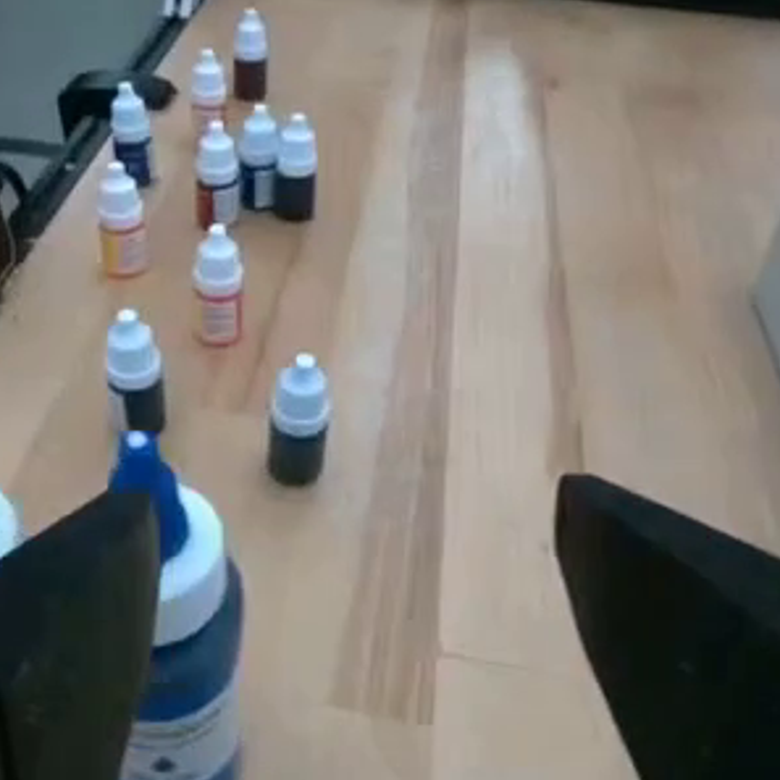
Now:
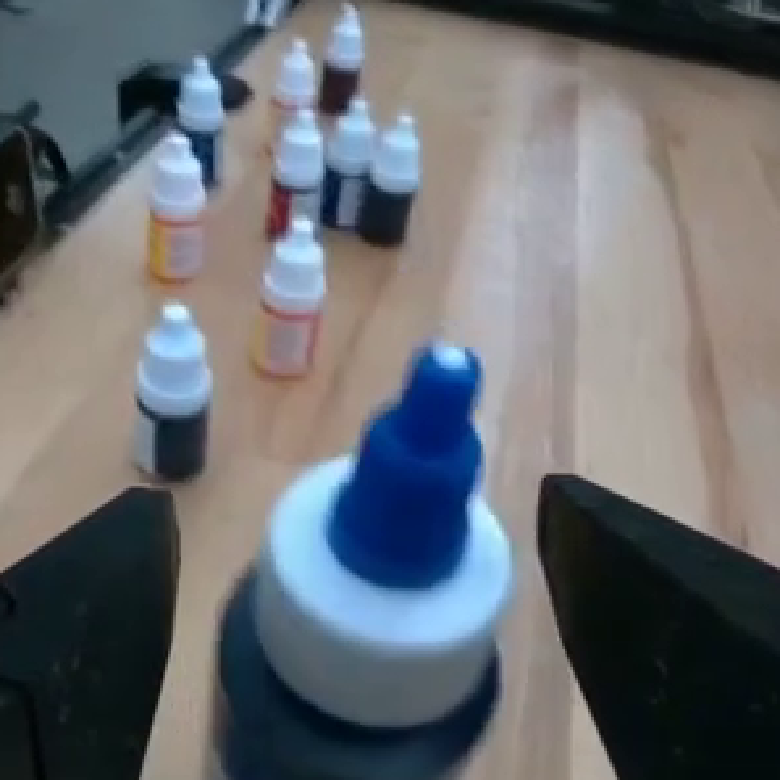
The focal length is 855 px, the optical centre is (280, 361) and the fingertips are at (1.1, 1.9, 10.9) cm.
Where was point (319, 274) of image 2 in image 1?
[236, 263]
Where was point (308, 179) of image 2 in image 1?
[225, 177]
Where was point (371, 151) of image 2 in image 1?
[275, 144]
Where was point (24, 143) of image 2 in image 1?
out of view
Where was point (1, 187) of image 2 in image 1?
out of view
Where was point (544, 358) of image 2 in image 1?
[429, 302]
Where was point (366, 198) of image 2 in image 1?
[276, 183]
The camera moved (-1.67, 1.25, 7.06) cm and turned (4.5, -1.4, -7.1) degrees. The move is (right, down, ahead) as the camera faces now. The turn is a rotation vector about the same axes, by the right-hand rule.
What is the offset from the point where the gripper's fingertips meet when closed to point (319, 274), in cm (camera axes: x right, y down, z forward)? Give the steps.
In image 1: (236, 263)
Lens distortion: small
Corrected for the turn = (236, 263) rotated by (-4.5, 1.4, 7.1) degrees = (265, 327)
Shift in x = 265 - 319 = -54 px
Pixels from centre = 265 - 280 = -15 px
Depth = (focal length * move right - pixels from centre * move ahead) / shift = (855 * (-1.67) - (-15) * 7.06) / (-54) = (-1427.85 - (-105.9)) / (-54) = -1321.95 / (-54) = 24.5 cm
Right of the camera = (x - centre x) * depth / focal length = (319 - 280) * 24.5 / 855 = 1.1 cm
Down from the camera = (y - centre y) * depth / focal length = (274 - 361) * 24.5 / 855 = -2.5 cm
From the fingertips = (right, down, depth) - fingertips = (1.1, -2.5, 24.5) - (1.1, 1.9, 10.9) = (0.0, -4.4, 13.6) cm
Between the fingers? no
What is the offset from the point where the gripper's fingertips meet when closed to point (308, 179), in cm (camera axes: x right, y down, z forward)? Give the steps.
In image 1: (225, 177)
Lens distortion: small
Corrected for the turn = (225, 177) rotated by (-4.5, 1.4, 7.1) degrees = (265, 242)
Shift in y = 242 - 179 = 63 px
Pixels from centre = 242 - 361 = -119 px
Depth = (focal length * move down - pixels from centre * move ahead) / shift = (855 * 1.25 - (-119) * 7.06) / 63 = (1068.75 - (-840.14)) / 63 = 1908.89 / 63 = 30.3 cm
Right of the camera = (x - centre x) * depth / focal length = (308 - 280) * 30.3 / 855 = 1.0 cm
Down from the camera = (y - centre y) * depth / focal length = (179 - 361) * 30.3 / 855 = -6.4 cm
From the fingertips = (right, down, depth) - fingertips = (1.0, -6.4, 30.3) - (1.1, 1.9, 10.9) = (-0.1, -8.3, 19.4) cm
Between the fingers? no
